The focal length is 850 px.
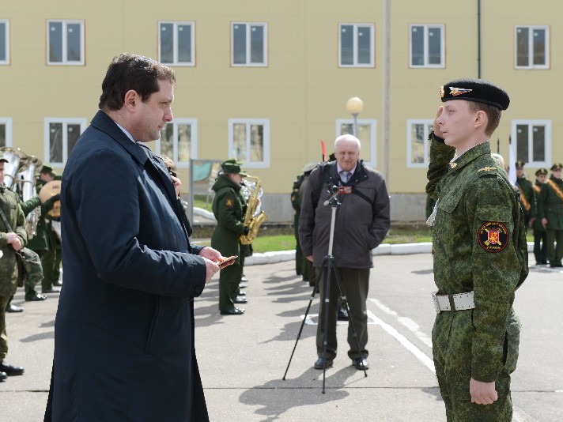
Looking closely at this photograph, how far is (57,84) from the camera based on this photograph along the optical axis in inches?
1170

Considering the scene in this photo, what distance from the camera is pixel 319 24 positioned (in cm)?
3021

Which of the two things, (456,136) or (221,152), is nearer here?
(456,136)

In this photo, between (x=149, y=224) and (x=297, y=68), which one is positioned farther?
(x=297, y=68)

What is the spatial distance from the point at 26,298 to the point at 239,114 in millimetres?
17971

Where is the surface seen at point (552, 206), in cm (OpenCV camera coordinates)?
(568, -9, 1780)

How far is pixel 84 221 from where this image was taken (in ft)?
10.1

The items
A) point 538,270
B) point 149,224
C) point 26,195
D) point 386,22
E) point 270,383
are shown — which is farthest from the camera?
point 386,22

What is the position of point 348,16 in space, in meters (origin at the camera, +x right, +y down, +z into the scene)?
(2.39, -6.94, 30.41)

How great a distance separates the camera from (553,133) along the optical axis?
31.4 meters

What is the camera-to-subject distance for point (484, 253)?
3458mm

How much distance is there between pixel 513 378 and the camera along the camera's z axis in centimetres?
733

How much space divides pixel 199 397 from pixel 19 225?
544cm

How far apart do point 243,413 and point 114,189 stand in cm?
356

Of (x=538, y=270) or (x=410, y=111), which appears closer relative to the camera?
(x=538, y=270)

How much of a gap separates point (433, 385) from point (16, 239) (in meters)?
3.84

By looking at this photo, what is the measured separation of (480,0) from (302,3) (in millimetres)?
6464

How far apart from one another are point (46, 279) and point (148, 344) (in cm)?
1145

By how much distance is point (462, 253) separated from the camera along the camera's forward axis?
3603mm

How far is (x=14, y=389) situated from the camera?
6.99 m

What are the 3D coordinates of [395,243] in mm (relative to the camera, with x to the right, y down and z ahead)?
(3057, 857, 22749)

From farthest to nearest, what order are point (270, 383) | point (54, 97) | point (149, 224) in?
1. point (54, 97)
2. point (270, 383)
3. point (149, 224)

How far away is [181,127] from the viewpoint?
30.3 meters
